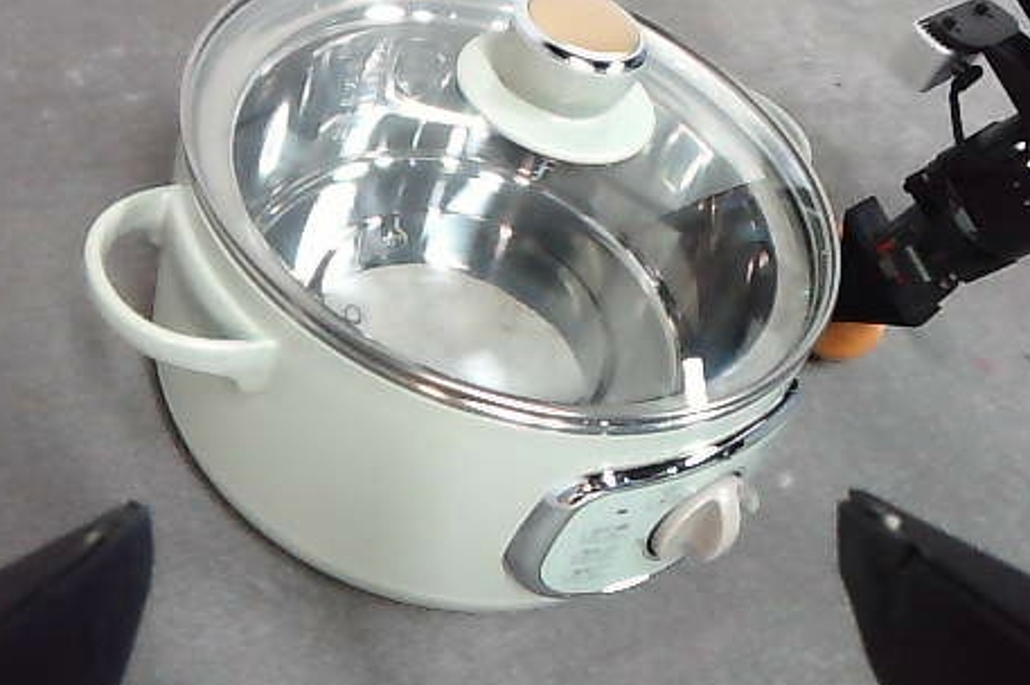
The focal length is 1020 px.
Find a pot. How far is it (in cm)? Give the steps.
Pixel: (436, 458)
Edges: (181, 122), (759, 454)
Span in the image = √((759 - 181)² + (454 - 122)²) = 667 px
Actual span ≈ 21.6 cm
Distance = focal length · actual span / span in the image = 1020 · 21.6 / 667 = 33.0 cm
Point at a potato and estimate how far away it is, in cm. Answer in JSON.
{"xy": [850, 341], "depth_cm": 53.3}
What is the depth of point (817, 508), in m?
0.479
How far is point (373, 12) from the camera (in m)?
0.411
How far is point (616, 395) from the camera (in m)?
0.432
